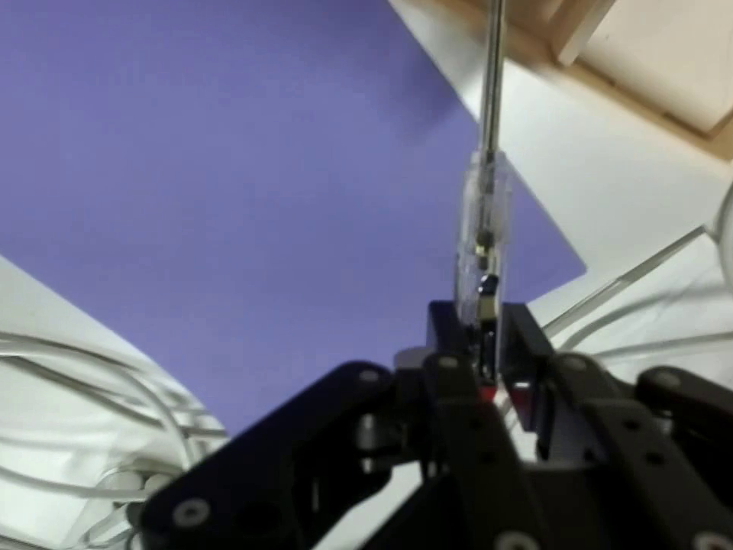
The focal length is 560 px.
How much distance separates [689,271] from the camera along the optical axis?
0.299 metres

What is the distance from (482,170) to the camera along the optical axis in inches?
6.49

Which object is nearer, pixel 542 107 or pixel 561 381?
pixel 561 381

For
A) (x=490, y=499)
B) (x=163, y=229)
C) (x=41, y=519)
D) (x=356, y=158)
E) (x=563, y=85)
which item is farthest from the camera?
(x=41, y=519)

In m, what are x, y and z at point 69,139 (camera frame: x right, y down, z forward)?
(-0.146, -0.067, 0.280)

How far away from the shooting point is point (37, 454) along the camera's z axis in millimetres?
459

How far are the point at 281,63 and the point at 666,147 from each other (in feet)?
0.595

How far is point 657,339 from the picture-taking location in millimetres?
331

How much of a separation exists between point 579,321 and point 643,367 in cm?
5.7

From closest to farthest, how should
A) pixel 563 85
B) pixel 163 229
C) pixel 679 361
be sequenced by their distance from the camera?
pixel 563 85, pixel 163 229, pixel 679 361

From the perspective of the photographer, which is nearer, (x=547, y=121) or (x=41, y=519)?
(x=547, y=121)

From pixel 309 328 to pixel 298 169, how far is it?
110 mm

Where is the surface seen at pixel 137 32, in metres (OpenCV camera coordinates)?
(-0.099, -0.105, 0.246)

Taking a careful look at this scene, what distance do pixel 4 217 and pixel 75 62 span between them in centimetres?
10.8

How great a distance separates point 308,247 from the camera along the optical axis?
0.311m

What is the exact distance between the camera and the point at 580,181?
276mm

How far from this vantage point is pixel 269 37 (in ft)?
0.799

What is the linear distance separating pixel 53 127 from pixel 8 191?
2.04 inches

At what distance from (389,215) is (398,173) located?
0.025 meters

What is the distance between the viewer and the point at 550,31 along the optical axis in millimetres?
231

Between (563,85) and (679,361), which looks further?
(679,361)

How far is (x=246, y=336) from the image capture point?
356 millimetres

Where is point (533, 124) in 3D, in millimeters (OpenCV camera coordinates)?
(78, -70, 259)
